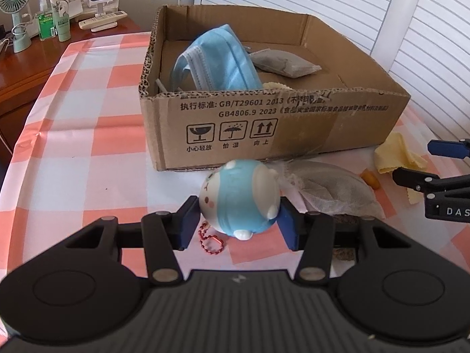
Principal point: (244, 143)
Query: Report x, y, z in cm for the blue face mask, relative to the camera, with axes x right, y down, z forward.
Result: [-1.5, -6.3, 19.2]
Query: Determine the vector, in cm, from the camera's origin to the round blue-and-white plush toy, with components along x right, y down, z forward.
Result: [0.1, 2.6, 12.3]
